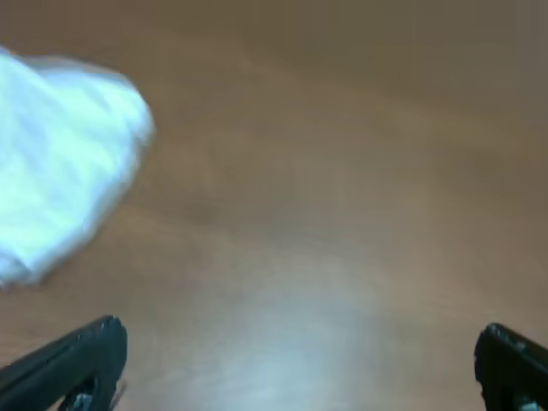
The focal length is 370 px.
### Check whether the distance from the camera to point (231, 298) exceeds 900 mm. Return a boolean.
False

### Check whether the distance from the camera to point (69, 297) exceeds 860 mm. Return a boolean.
False

### Check whether the distance from the camera to point (46, 220) exceeds 800 mm. Return a boolean.
False

### Check whether the distance from the camera to point (518, 152) exceeds 520 mm. Return a boolean.
True

### Check whether the distance from the camera to point (518, 144) exceeds 290 mm. Return a boolean.
True

### Check whether the distance from the camera to point (473, 129) exceeds 1600 mm. Return a boolean.
False

### How far is point (537, 303) located from point (69, 297)? (Unit: mm) A rough figure will do. Answer in a sentence.
The estimated distance from point (69, 297) to point (537, 303) is 607 mm.

